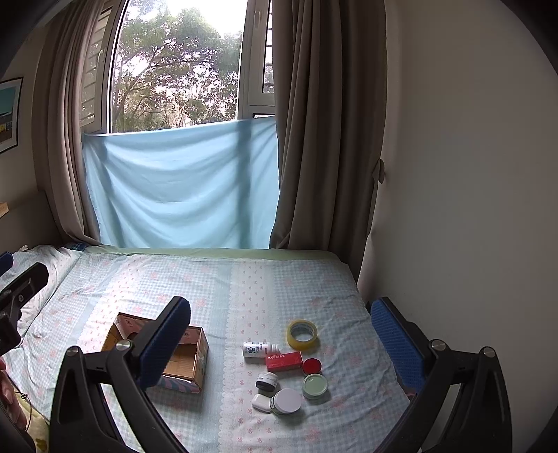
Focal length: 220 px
1. Tell me how far into the scene the jars at (287, 401) sits, measured from the camera. No need to be exact. Tell me briefly.
Looks like 404 mm.
2. Work out how far point (194, 171) is from the camera's viewpoint. No need to be exact. Tell me briefly.
1040 mm from the camera.
3. Calculate the distance from point (144, 334) to the jars at (287, 401). No need to be exact. Tell me briefly.
It's about 488 mm.
4. Next, the distance between point (316, 59) and point (339, 261). No need to be exact. Tell me briefly.
It comes to 922 mm.
5. How far apart are point (194, 171) and point (314, 384) in real space, point to point? No need to be exact. Tell me briefly.
I get 1089 mm.
6. Does point (383, 307) lie beyond 80 mm of the camera? (yes/no)
yes
